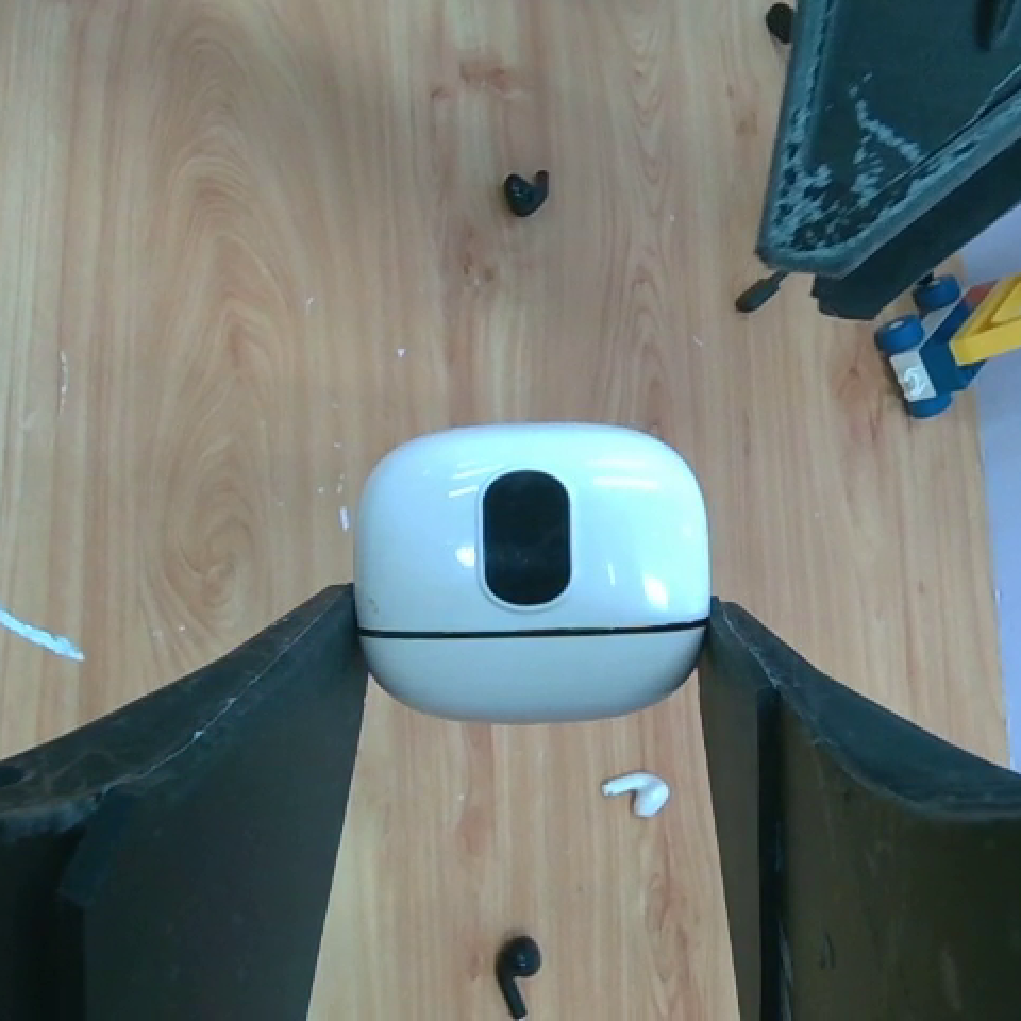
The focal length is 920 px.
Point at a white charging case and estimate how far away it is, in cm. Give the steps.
Pixel: (528, 575)
Edge pixels: (354, 573), (709, 573)
Size in pixels = 709 - 354 = 355 px
Real size ~ 5.1 cm
Depth = focal length * real size / size in pixels = 920 * 5.1 / 355 = 13.2 cm
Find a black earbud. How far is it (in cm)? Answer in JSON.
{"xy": [517, 962], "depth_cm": 34.9}
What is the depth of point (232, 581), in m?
0.304
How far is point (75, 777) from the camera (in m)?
0.077
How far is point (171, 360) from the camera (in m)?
0.300
